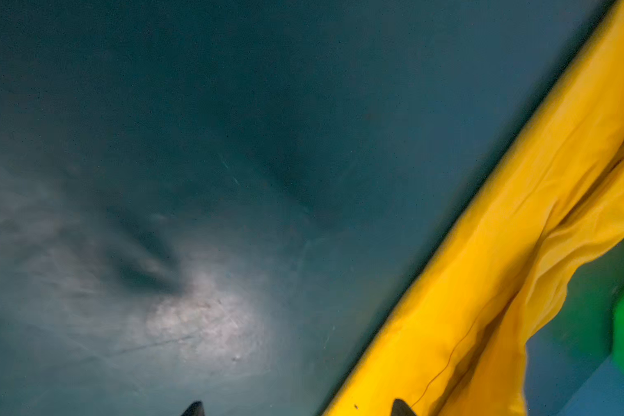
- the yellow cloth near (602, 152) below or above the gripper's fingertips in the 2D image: Above.
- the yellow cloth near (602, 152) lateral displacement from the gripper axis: 21.9 cm right.
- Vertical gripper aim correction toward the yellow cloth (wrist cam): Up.
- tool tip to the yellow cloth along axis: 13.7 cm.
